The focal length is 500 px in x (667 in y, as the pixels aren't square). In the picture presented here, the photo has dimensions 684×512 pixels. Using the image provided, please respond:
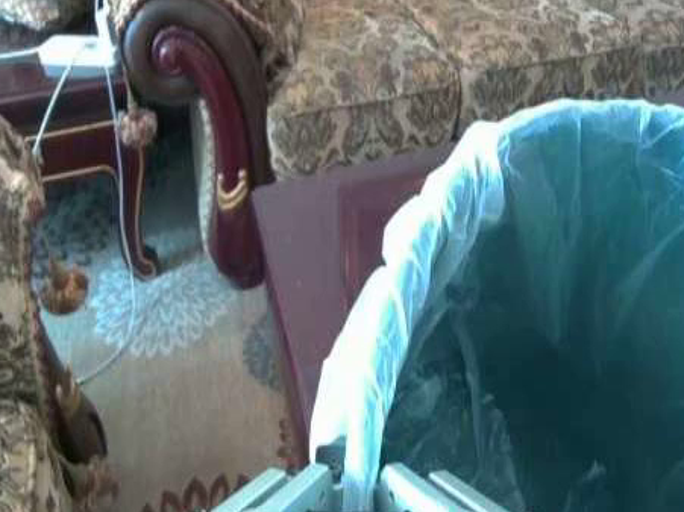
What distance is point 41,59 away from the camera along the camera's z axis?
1.20 meters

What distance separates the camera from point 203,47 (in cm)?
112.6

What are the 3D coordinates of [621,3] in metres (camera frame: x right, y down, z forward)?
(0.853, -0.577, 1.559)

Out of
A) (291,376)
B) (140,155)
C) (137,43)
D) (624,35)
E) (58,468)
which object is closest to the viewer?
(291,376)

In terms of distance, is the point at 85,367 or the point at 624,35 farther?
the point at 624,35

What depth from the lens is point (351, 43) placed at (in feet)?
4.49

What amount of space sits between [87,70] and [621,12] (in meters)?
1.51

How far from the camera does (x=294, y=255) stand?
75.5 cm

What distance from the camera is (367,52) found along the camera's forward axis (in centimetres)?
132.8

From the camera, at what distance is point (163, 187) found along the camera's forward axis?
1.65 m

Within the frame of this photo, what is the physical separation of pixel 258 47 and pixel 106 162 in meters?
0.44

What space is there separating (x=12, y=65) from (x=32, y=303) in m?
0.76

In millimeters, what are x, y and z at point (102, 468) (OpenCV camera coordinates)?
(-442, 294, 869)

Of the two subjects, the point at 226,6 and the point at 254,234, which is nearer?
the point at 226,6

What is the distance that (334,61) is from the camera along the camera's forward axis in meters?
1.30

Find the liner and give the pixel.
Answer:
(437, 273)

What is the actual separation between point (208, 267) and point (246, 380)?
1.167 ft

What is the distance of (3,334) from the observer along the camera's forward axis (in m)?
0.67
